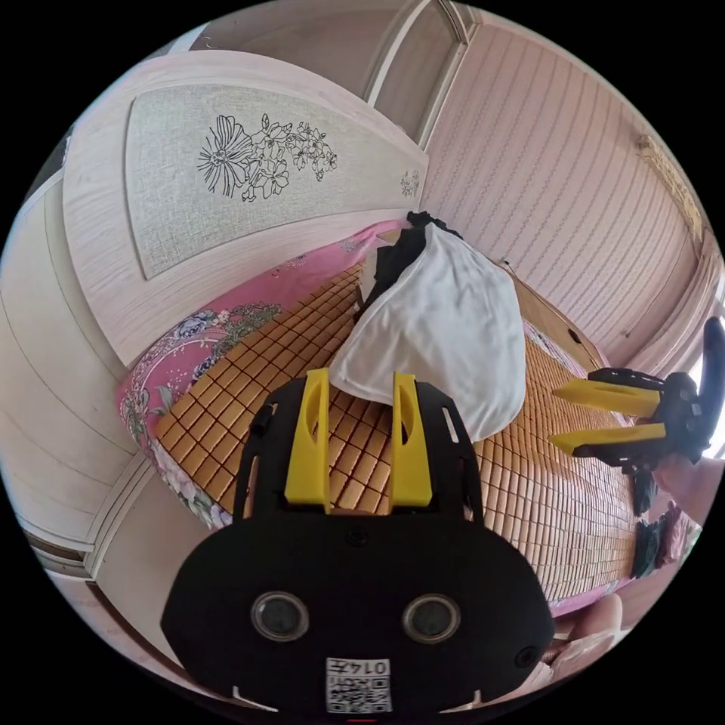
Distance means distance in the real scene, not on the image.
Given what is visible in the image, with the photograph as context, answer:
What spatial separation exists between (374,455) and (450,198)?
1.805 m

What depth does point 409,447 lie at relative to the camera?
7.6 cm

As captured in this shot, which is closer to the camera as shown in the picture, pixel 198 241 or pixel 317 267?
pixel 198 241

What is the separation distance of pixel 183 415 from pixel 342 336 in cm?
30.9

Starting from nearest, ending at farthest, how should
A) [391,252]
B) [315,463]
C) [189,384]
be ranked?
[315,463]
[189,384]
[391,252]

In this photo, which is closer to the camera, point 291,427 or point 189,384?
point 291,427

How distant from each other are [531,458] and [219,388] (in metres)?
0.610

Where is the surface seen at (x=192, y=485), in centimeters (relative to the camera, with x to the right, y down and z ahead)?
(-22.2, 14.7, 19.1)

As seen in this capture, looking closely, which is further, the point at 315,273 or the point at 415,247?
the point at 315,273

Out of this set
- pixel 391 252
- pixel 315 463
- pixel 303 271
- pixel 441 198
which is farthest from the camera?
pixel 441 198

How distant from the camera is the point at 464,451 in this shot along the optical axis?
75mm

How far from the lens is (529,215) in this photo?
1.039 meters

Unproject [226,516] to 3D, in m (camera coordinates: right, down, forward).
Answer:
(-0.168, 0.178, 0.186)

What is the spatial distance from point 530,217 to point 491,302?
1655mm

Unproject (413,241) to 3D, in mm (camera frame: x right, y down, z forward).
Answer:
(77, -210, 309)

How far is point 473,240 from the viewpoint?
1.389 metres

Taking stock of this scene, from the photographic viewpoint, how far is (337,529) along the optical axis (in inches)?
1.86

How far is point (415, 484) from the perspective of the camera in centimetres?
6.4

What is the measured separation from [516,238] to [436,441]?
1.910 meters

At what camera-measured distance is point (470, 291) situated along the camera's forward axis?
267 millimetres

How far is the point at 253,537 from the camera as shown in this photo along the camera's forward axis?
0.138 ft

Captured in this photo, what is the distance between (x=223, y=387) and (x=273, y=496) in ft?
0.947

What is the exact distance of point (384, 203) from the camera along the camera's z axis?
0.884 m
